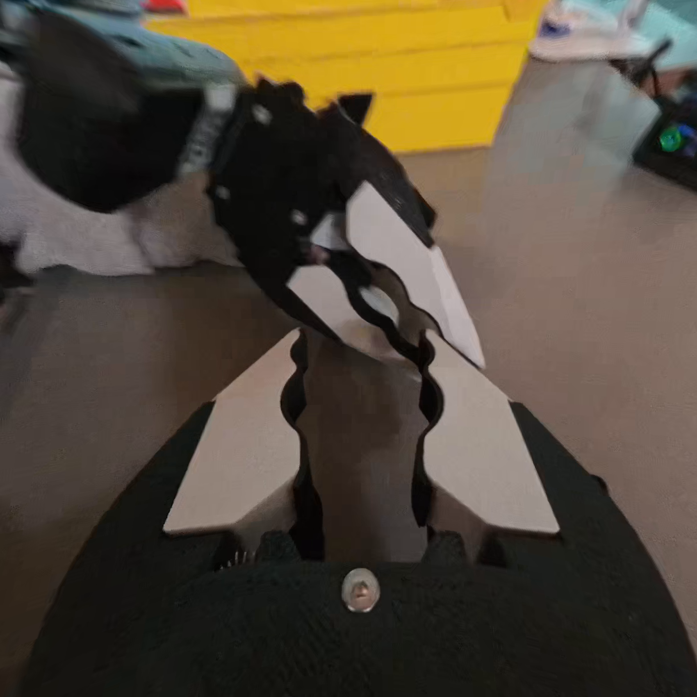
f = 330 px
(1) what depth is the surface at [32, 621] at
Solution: 13.9 centimetres
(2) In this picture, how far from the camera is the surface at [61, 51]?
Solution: 7.9 centimetres
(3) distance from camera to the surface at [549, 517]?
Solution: 6.1 centimetres
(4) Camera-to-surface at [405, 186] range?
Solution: 14.2 centimetres
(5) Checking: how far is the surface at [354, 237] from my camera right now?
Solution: 15.4 centimetres
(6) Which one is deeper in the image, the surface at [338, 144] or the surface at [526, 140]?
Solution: the surface at [526, 140]
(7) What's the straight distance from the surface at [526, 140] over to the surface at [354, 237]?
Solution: 28.8 centimetres
